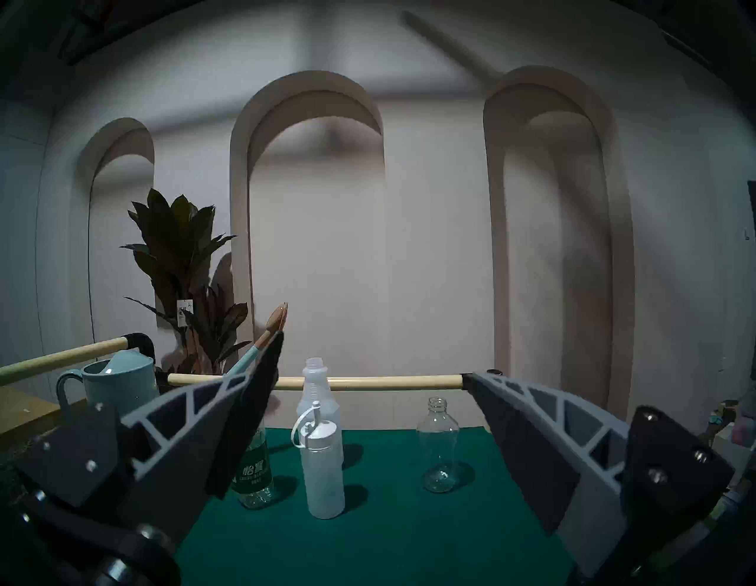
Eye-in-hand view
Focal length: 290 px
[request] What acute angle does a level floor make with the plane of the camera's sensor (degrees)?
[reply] 85°
